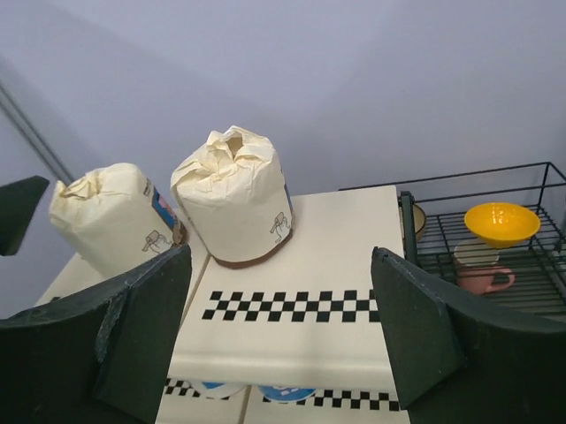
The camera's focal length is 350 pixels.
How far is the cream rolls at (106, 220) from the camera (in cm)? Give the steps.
Actual size ≈ 10.8 cm
Endpoints: (72, 245), (154, 186)
Size in pixels = √((154 - 72)² + (245 - 186)²) = 101 px
Distance = focal length · actual size / size in pixels = 350 · 10.8 / 101 = 37.4 cm
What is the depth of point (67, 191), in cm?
38.5
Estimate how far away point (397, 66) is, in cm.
62.3
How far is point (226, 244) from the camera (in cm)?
37.0
